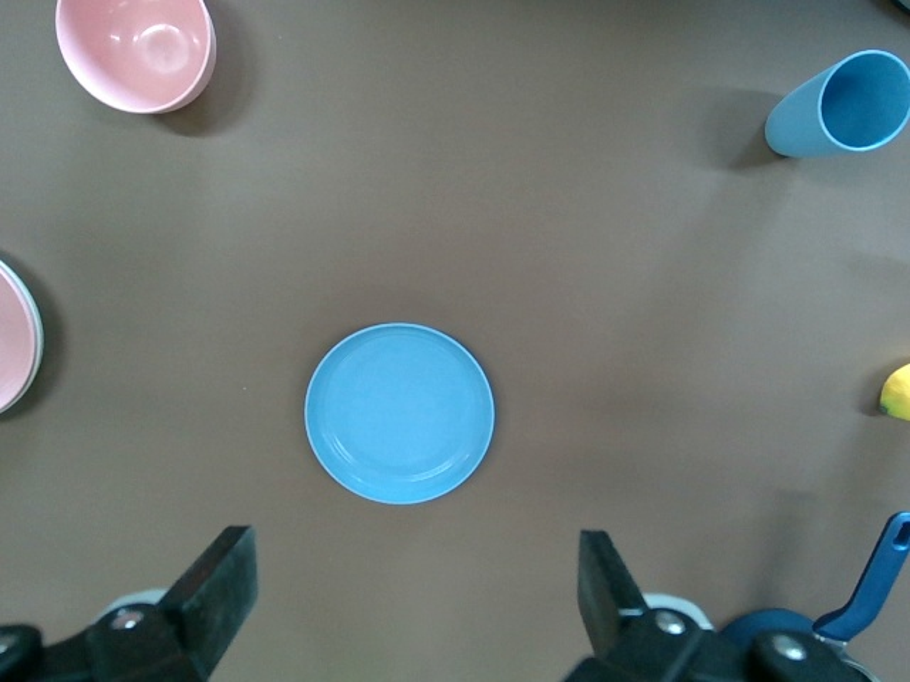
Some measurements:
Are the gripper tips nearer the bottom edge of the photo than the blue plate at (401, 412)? yes
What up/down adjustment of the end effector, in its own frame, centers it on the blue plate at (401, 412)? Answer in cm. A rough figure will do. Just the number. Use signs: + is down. 7
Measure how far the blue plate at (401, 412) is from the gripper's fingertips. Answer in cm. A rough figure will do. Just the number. 44
